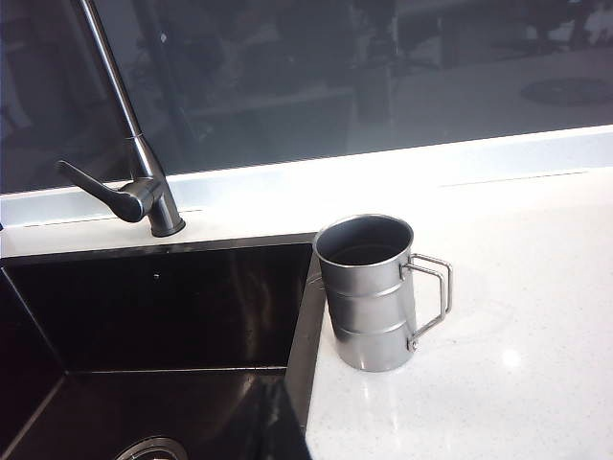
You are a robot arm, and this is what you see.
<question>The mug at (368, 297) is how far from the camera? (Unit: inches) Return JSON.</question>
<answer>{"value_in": 12.1}</answer>
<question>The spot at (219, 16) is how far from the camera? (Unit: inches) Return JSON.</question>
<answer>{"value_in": 21.7}</answer>
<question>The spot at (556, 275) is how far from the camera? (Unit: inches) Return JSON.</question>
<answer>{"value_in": 16.2}</answer>
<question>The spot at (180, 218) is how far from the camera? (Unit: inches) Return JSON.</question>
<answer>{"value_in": 25.1}</answer>
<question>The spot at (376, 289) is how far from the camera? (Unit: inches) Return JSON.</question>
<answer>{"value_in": 12.0}</answer>
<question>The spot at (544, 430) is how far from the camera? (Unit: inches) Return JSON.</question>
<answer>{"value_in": 11.2}</answer>
